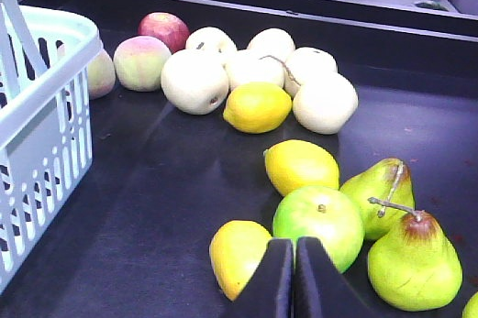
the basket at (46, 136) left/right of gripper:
left
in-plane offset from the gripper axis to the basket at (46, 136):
left: 19.4 cm and down: 4.4 cm
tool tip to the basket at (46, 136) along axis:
25.0 cm
